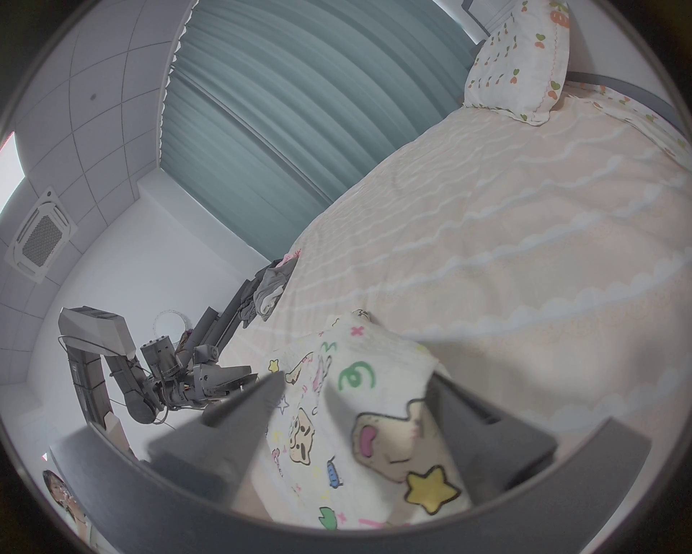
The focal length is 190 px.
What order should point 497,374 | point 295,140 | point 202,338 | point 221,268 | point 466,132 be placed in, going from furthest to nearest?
point 221,268 → point 202,338 → point 295,140 → point 466,132 → point 497,374

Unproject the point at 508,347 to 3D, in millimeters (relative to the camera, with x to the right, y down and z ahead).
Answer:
(124, 53, 108)

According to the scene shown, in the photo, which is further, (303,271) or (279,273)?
(279,273)

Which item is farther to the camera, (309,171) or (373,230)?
(309,171)

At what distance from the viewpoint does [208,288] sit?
88.01 inches

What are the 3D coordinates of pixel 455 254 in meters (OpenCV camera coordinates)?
(0.133, -0.027, 0.206)

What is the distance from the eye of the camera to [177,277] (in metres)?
2.002

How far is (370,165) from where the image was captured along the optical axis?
1.358 meters

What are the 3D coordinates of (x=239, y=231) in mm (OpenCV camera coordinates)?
(-1558, -675, 2456)

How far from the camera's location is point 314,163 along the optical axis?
146.3 centimetres

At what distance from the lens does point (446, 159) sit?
1.306 ft

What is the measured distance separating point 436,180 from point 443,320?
1.139 feet

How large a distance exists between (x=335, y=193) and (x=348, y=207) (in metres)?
0.876

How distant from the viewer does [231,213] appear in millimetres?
2211

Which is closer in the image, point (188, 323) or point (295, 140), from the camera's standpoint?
point (295, 140)

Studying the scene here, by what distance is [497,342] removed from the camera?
0.386 feet

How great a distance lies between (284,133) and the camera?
1303 millimetres

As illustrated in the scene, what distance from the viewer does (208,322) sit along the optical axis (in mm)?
2065

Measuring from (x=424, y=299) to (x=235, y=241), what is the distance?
116.36 inches

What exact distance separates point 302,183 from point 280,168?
0.261m

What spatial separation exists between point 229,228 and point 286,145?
170.2cm

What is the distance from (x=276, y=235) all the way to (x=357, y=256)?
2.163 m

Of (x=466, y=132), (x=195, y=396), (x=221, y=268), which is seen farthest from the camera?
(x=221, y=268)
